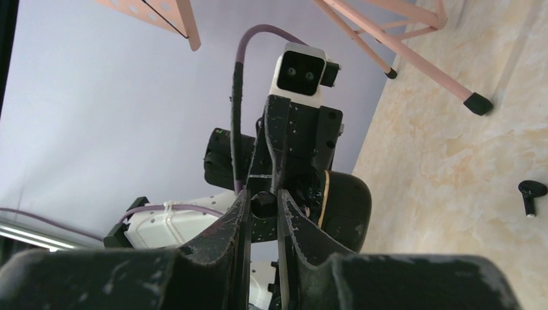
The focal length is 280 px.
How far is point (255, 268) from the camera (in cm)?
47.2
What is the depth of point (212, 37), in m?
0.70
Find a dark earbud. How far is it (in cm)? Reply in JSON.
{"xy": [530, 190], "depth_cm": 24.0}
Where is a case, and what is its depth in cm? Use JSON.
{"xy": [342, 206], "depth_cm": 14.5}
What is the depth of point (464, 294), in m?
0.03
